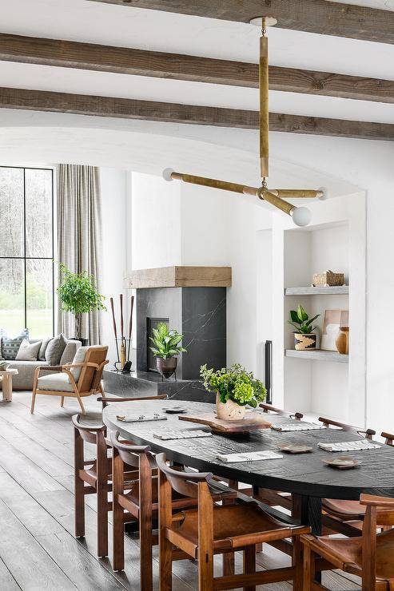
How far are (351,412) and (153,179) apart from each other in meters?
5.22

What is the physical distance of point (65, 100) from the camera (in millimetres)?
4941

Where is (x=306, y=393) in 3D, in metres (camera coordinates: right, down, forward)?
(1.16, 1.04, 7.72)

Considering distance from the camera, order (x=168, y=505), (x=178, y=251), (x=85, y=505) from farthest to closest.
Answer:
(x=178, y=251) > (x=85, y=505) > (x=168, y=505)

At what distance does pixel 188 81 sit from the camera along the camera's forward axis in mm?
4672

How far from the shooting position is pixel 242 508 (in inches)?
121

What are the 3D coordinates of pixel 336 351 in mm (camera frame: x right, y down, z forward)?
(1361, 541, 7066)

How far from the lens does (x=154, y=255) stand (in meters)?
10.3

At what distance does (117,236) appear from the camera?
12.8 m

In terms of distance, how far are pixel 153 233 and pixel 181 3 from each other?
730cm

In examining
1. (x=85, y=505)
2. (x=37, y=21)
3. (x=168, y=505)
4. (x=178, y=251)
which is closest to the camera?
(x=168, y=505)

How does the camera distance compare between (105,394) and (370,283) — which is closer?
(370,283)

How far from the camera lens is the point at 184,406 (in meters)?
4.32

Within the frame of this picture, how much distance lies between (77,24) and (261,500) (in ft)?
8.52

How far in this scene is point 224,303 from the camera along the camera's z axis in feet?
31.1

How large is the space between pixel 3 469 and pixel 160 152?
2886mm

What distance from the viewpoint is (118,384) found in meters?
10.2

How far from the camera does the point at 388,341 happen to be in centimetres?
614

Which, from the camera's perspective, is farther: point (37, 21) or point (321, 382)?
point (321, 382)

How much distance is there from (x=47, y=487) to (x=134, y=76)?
290 cm

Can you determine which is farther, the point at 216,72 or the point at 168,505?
the point at 216,72

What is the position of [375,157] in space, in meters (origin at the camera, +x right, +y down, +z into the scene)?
(1.51, -1.17, 6.14)

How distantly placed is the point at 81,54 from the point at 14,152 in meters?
2.45
